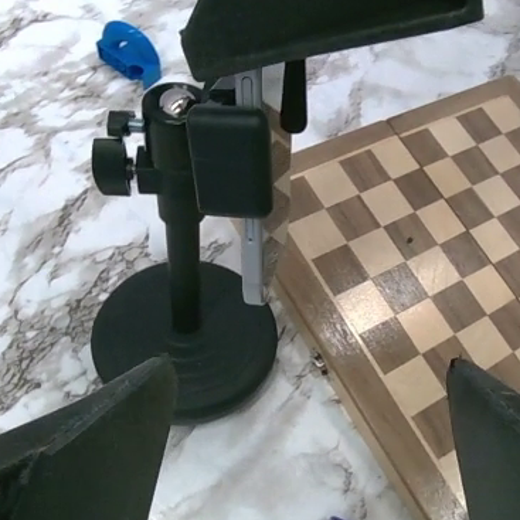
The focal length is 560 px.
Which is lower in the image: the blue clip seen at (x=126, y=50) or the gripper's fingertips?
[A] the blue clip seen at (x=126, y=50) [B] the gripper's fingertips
B
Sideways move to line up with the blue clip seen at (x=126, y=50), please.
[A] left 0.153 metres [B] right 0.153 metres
A
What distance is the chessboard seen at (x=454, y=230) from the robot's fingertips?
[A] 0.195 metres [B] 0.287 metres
B
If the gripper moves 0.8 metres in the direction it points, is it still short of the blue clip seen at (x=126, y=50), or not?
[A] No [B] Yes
A
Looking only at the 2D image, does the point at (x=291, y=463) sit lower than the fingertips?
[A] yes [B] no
A
